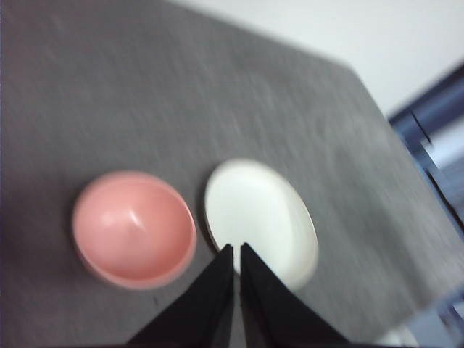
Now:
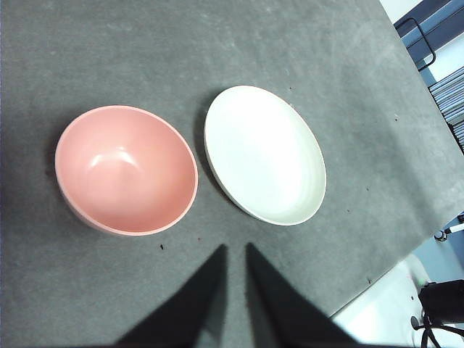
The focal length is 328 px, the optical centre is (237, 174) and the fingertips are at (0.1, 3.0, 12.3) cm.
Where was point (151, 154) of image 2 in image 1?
[156, 217]
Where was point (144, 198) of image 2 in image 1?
[146, 253]
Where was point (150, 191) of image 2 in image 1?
[152, 248]
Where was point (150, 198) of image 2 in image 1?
[151, 254]
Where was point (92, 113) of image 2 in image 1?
[111, 181]
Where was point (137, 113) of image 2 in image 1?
[148, 182]
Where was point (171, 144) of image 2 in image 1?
[174, 209]
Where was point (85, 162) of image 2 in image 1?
[99, 222]
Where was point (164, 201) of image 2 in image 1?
[163, 258]
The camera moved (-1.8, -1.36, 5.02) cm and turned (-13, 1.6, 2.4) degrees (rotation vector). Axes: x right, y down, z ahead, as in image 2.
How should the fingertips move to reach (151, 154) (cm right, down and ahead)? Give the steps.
In image 1: (156, 217)
Lens distortion: small
Corrected for the turn = (156, 217) rotated by (13, -1.6, -2.4) degrees = (147, 146)
Shift in y = 146 - 154 = -8 px, too small to triangulate
Depth ≈ 34.3 cm
Right of the camera = (x - centre x) · depth / focal length = (151 - 237) · 34.3 / 328 = -9.0 cm
Down from the camera = (y - centre y) · depth / focal length = (154 - 174) · 34.3 / 328 = -2.1 cm
Offset = (right, down, depth) - fingertips = (-9.0, -2.1, 34.3) - (0.1, 3.0, 12.3) = (-9.1, -5.1, 22.0) cm
Would the fingertips close on that exact spot? no
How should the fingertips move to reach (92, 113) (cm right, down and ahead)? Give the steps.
In image 1: (111, 181)
Lens distortion: small
Corrected for the turn = (111, 181) rotated by (13, -1.6, -2.4) degrees = (97, 111)
Shift in x = 97 - 92 = 5 px, too small to triangulate
Depth ≈ 28.7 cm
Right of the camera = (x - centre x) · depth / focal length = (92 - 237) · 28.7 / 328 = -12.7 cm
Down from the camera = (y - centre y) · depth / focal length = (113 - 174) · 28.7 / 328 = -5.3 cm
Offset = (right, down, depth) - fingertips = (-12.7, -5.3, 28.7) - (0.1, 3.0, 12.3) = (-12.8, -8.3, 16.4) cm
Would the fingertips close on that exact spot? no
